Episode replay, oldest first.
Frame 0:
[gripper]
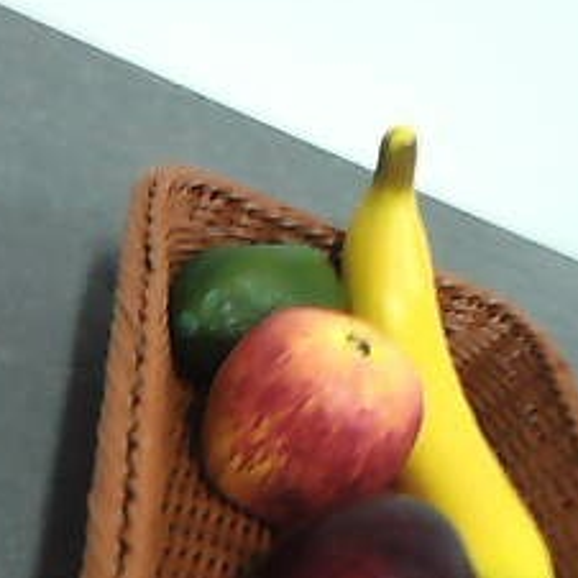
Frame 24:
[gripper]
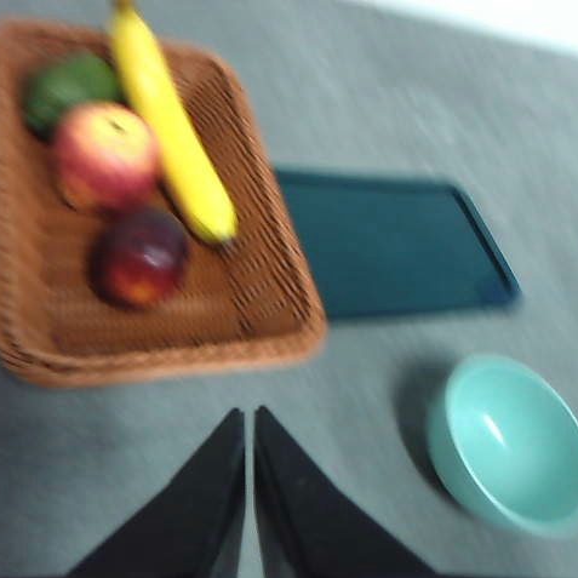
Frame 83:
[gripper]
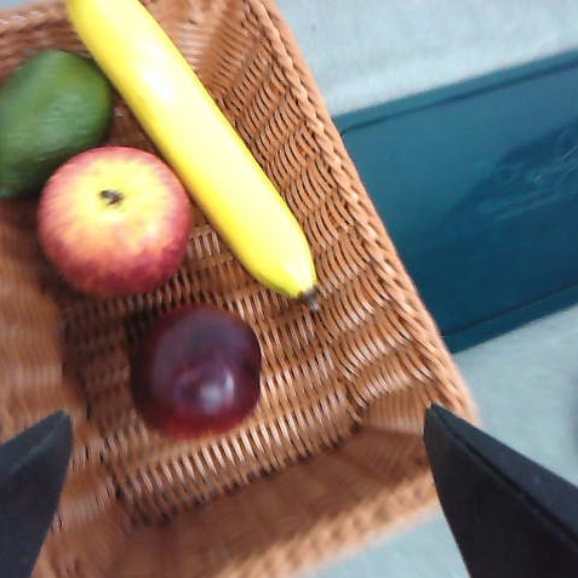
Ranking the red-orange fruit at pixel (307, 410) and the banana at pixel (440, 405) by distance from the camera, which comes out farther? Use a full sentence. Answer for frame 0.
Of the two, the red-orange fruit at pixel (307, 410) and the banana at pixel (440, 405), the farther is the banana.

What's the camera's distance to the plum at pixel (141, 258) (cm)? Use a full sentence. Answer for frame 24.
The range from the camera to the plum at pixel (141, 258) is 32.5 centimeters.

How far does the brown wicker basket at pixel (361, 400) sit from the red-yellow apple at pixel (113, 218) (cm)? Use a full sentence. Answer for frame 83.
In the real scene, the red-yellow apple at pixel (113, 218) and the brown wicker basket at pixel (361, 400) are separated by 15.7 centimeters, point to point.

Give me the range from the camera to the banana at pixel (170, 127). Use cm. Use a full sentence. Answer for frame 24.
By my estimate, the banana at pixel (170, 127) is 40.8 centimeters from the camera.

